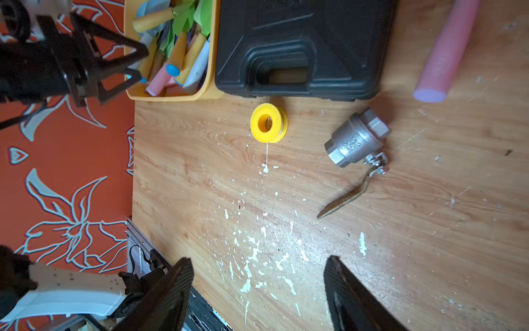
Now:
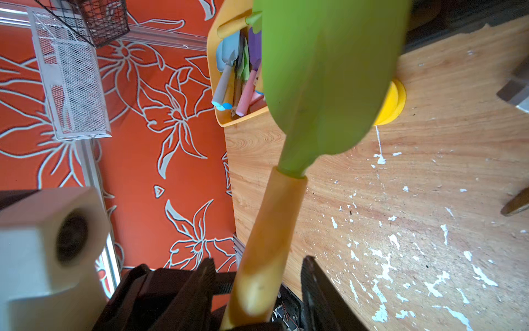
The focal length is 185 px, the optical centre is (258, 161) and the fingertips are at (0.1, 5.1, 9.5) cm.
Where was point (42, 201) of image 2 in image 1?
out of view
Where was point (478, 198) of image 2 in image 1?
[310, 206]
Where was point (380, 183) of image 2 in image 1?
[262, 187]
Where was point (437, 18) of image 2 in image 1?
[304, 83]
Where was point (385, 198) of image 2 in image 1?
[263, 198]
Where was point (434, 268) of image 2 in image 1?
[282, 251]
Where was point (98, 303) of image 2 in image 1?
out of view
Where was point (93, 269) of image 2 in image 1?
out of view
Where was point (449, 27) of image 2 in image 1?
[310, 92]
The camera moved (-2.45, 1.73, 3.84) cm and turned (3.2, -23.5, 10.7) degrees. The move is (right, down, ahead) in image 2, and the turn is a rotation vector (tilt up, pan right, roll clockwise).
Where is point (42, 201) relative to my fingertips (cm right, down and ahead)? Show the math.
Same point in image 1: out of view, so can't triangulate
Estimated depth ≈ 8.2 cm
Right of the camera = (x − centre x) × depth / focal length = (42 − 258) × 8.2 / 185 = -9.6 cm
Down from the camera = (y − centre y) × depth / focal length = (201 − 161) × 8.2 / 185 = 1.8 cm
From the fingertips = (right, down, depth) − fingertips = (-9.6, 1.8, 8.2) − (0.1, 5.1, 9.5) = (-9.7, -3.3, -1.3) cm
Would the fingertips close on that exact spot? no
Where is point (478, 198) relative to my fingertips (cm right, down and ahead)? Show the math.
Same point in image 1: (310, 206)
Lens distortion: small
Corrected for the turn = (310, 206) rotated by (-3.2, 23.5, -10.7) degrees = (422, 208)
Shift in x = 422 − 478 = -56 px
Pixels from centre = 422 − 258 = 164 px
Depth = (focal length × move right − pixels from centre × move ahead) / shift = (185 × (-2.45) − 164 × 3.84) / (-56) = (-453.25 − 629.76) / (-56) = -1083.01 / (-56) = 19.3 cm
Right of the camera ≈ 23.0 cm
Down from the camera ≈ 3.6 cm
From the fingertips = (right, down, depth) − fingertips = (23.0, 3.6, 19.3) − (0.1, 5.1, 9.5) = (22.9, -1.5, 9.8) cm
Would the fingertips close on that exact spot? no
